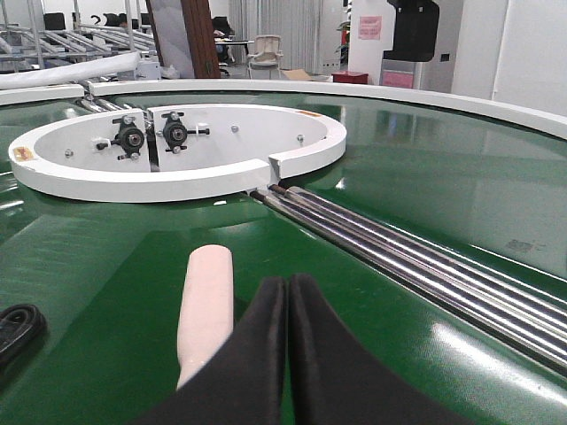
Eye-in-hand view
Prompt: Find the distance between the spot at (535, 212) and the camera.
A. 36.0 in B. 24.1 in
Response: B

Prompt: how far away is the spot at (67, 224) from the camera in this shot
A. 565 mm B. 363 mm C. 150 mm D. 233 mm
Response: A

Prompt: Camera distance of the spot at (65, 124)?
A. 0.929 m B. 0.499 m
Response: A

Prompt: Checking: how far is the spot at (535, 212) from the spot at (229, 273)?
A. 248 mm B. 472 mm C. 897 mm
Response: B

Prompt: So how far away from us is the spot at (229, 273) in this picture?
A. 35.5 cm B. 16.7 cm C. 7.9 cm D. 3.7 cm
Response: A

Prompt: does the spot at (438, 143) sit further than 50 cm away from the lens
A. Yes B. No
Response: A

